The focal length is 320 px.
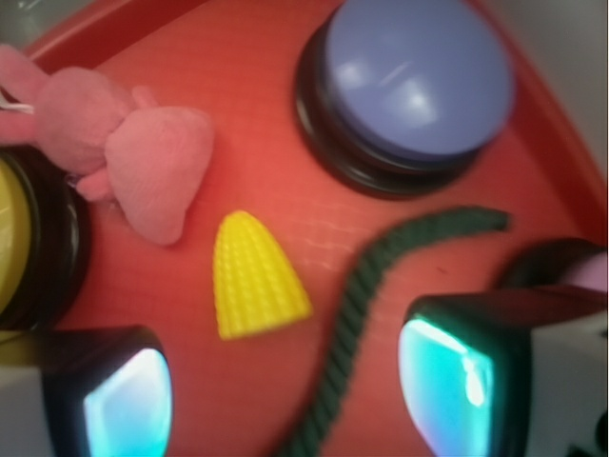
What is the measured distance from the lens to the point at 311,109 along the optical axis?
4.67 inches

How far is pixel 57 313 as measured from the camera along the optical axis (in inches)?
4.40

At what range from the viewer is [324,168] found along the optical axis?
13.1cm

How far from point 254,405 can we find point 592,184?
17.1 centimetres

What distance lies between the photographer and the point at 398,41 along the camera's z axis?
3.98 inches

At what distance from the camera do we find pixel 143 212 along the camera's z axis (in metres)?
0.102

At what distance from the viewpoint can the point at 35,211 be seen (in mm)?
99

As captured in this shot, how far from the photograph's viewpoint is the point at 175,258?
0.404ft

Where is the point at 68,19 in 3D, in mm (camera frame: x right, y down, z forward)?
(-90, -87, 116)

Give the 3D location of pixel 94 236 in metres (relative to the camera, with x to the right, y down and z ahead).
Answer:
(-0.077, 0.001, 0.122)

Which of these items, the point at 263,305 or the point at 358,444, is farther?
the point at 358,444

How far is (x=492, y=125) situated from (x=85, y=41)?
0.160 meters

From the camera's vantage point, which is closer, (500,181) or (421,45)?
(421,45)

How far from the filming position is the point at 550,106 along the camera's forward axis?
0.126m

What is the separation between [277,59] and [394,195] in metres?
0.078

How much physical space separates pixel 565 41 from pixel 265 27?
0.546 feet

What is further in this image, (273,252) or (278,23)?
(278,23)

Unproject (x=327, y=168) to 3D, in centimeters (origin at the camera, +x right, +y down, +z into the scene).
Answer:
(1.6, -2.7, 12.8)

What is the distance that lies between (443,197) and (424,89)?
5.1cm

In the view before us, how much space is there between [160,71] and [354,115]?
0.286 feet

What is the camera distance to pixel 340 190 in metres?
0.131
